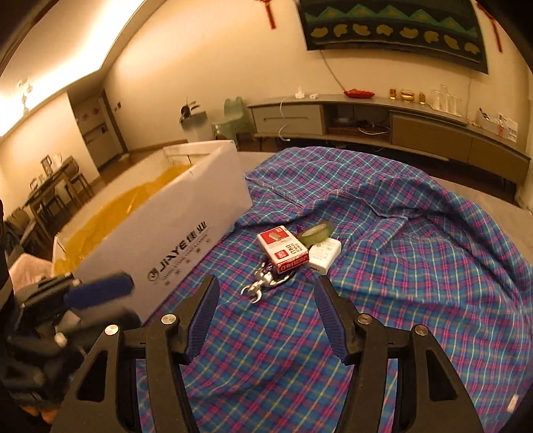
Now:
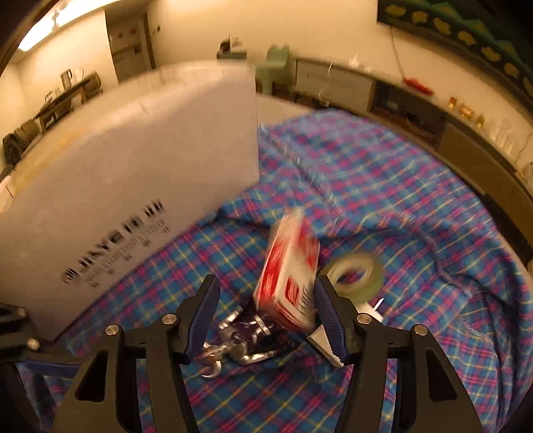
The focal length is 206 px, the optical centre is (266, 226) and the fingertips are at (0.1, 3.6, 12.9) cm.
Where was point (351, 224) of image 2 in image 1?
[308, 206]
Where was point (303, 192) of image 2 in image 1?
[280, 202]
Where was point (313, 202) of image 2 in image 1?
[287, 205]
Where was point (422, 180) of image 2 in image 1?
[354, 168]
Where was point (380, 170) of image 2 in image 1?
[325, 175]
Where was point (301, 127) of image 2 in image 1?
[268, 167]
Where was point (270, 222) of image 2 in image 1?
[266, 221]
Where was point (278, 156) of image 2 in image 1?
[260, 188]
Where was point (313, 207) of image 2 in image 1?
[288, 207]
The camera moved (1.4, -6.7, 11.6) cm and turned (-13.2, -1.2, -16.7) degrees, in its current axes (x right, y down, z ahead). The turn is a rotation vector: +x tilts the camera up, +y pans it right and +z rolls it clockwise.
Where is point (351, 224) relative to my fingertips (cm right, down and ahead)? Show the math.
In image 1: (308, 206)
Lens distortion: small
Without the rotation = (308, 206) rotated by (13.2, 1.2, 16.7) degrees = (326, 171)
Disparity in y = 171 − 224 = -53 px
Pixels from centre = 171 − 226 = -55 px
Depth = (focal length × move down − pixels from centre × move ahead) ÷ disparity = (206 × (-6.7) − (-55) × 11.6) ÷ (-53) = (-1380.2 − (-638)) ÷ (-53) = -742.2 ÷ (-53) = 14.0 cm
Right of the camera ≈ 6.2 cm
Down from the camera ≈ -0.1 cm
Offset = (right, down, depth) − fingertips = (6.2, -0.1, 14.0) − (0.1, 3.6, 12.9) = (6.1, -3.7, 1.1) cm
Between the fingers? no
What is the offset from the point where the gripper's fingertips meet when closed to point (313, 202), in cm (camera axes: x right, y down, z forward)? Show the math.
In image 1: (287, 205)
Lens distortion: small
Without the rotation = (287, 205) rotated by (13.2, 1.2, 16.7) degrees = (305, 164)
Disparity in y = 164 − 202 = -38 px
Pixels from centre = 164 − 226 = -62 px
Depth = (focal length × move down − pixels from centre × move ahead) ÷ disparity = (206 × (-6.7) − (-62) × 11.6) ÷ (-38) = (-1380.2 − (-719.2)) ÷ (-38) = -661 ÷ (-38) = 17.4 cm
Right of the camera = (x − centre x) × depth ÷ focal length = (313 − 266) × 17.4 ÷ 206 = 4.0 cm
Down from the camera = (y − centre y) × depth ÷ focal length = (202 − 226) × 17.4 ÷ 206 = -2.0 cm
Offset = (right, down, depth) − fingertips = (4.0, -2.0, 17.4) − (0.1, 3.6, 12.9) = (3.9, -5.6, 4.5) cm
Between the fingers? no
